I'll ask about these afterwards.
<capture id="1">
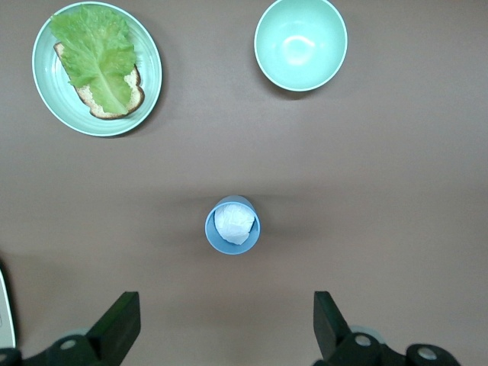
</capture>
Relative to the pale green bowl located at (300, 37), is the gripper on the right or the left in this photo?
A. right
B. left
B.
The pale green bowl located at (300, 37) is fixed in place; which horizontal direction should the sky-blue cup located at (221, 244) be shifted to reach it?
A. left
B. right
B.
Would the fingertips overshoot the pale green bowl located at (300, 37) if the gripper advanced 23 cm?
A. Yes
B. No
B.
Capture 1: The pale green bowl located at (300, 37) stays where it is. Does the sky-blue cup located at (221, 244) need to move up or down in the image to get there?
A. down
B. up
B.
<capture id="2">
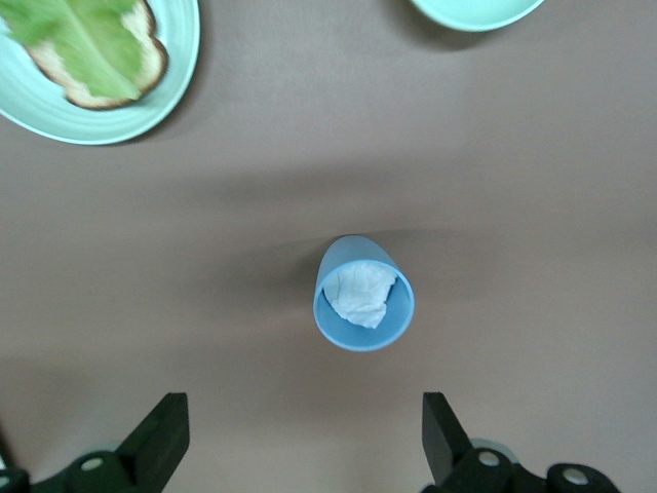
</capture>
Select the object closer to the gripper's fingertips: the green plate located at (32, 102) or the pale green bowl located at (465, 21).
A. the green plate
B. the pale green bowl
B.
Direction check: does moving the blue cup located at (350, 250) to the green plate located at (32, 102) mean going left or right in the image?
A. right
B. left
B.
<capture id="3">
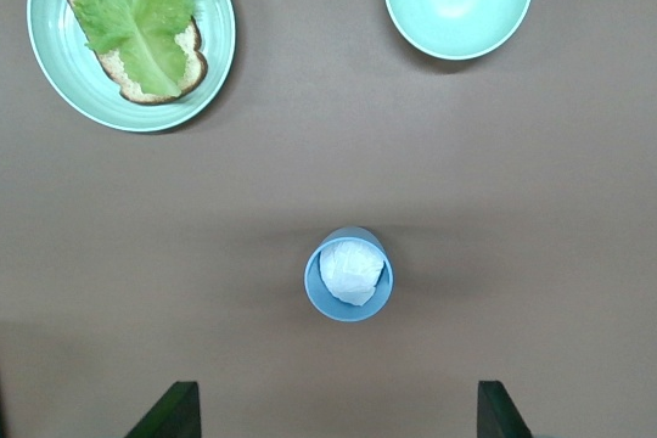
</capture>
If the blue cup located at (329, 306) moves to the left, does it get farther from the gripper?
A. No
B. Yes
B.
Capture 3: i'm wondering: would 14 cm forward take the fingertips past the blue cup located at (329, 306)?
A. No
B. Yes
A.
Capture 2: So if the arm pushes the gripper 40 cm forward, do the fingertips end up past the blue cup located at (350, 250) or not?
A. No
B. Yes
B.
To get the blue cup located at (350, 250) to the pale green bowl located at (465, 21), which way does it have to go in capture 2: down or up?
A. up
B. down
A.
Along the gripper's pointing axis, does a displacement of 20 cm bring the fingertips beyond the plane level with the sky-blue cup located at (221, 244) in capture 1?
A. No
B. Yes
A.
